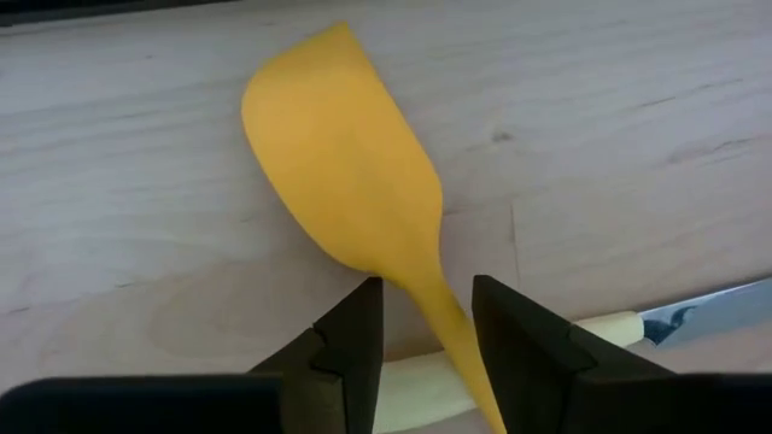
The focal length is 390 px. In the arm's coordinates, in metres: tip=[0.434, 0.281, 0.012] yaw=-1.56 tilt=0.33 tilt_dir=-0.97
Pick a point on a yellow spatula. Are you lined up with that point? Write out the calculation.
Yellow spatula: pixel (344, 169)
Spot straight below the gripper: (425, 289)
Gap right in the picture ≈ -0.023 m
Gap up in the picture ≈ 0.034 m
Picture right, in the arm's axes = (cos(yaw), sin(yaw)) = (cos(-1.56), sin(-1.56)) = (0.011, -1.000)
Picture up, in the arm's axes = (-sin(yaw), cos(yaw)) = (1.000, 0.011)
Move = gap right × picture right + gap up × picture up = -0.023 × (0.011, -1.000) + 0.034 × (1.000, 0.011) = (0.034, 0.023) m
Goal = tip + move = (0.434, 0.281) + (0.034, 0.023) = (0.468, 0.304) m
Distance to move = √(0.034² + 0.023²) = 0.041 m
Lined up (within 0.02 m)? 0.041 ≥ 0.02, so no
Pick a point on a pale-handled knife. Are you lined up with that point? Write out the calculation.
Pale-handled knife: pixel (627, 326)
Spot straight below the gripper: (425, 289)
Gap right in the picture ≈ 0.075 m
Gap up in the picture ≈ -0.021 m
Picture right, in the arm's axes = (cos(yaw), sin(yaw)) = (cos(-1.56), sin(-1.56)) = (0.011, -1.000)
Picture up, in the arm's axes = (-sin(yaw), cos(yaw)) = (1.000, 0.011)
Move = gap right × picture right + gap up × picture up = 0.075 × (0.011, -1.000) + (-0.021) × (1.000, 0.011) = (-0.020, -0.075) m
Goal = tip + move = (0.434, 0.281) + (-0.020, -0.075) = (0.414, 0.206) m
Distance to move = √((-0.020)² + (-0.075)²) = 0.078 m
Lined up (within 0.02 m)? 0.078 ≥ 0.02, so no
